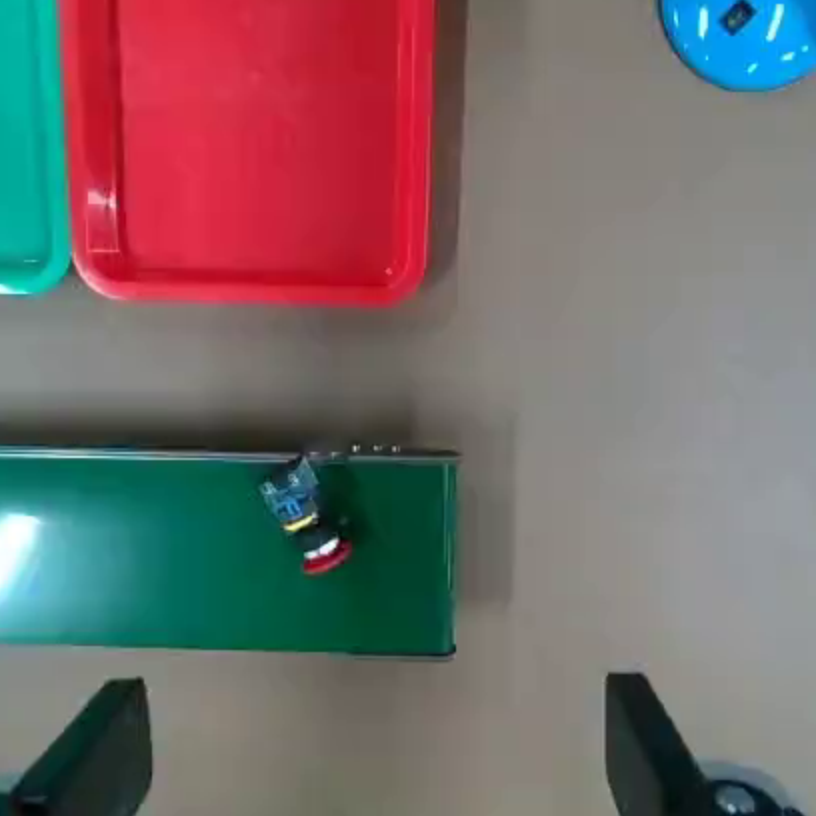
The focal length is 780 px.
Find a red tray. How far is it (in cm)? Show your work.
Pixel: (249, 63)
Opposite edges: (67, 115), (431, 115)
Size in the image = 431 - 67 = 364 px
Actual size ≈ 26.1 cm
Depth = focal length × actual size / size in the image = 780 × 26.1 / 364 = 55.9 cm
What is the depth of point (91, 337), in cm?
61.2
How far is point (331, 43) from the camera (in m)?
0.565
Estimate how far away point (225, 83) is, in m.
0.571
